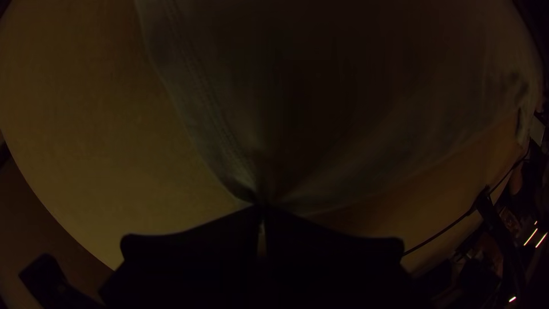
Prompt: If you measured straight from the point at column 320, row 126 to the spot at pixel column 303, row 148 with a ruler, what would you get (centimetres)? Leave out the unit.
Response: 1.3

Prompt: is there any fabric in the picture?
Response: yes, there is

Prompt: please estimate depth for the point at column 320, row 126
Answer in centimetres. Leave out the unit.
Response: 8.2

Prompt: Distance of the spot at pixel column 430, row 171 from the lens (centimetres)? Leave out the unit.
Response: 11.2

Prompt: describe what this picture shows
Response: a dim, wide-angle view of a dark gripper at a piece of greyish cloth lying on a plain tan surface, with some dark clutter and small glowing streaks off to the right.

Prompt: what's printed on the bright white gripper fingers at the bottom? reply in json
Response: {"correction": "the gripper fingers at the bottom look black, not bright white, and no print can be seen on them"}

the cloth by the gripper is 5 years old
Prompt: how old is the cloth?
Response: 5 years old

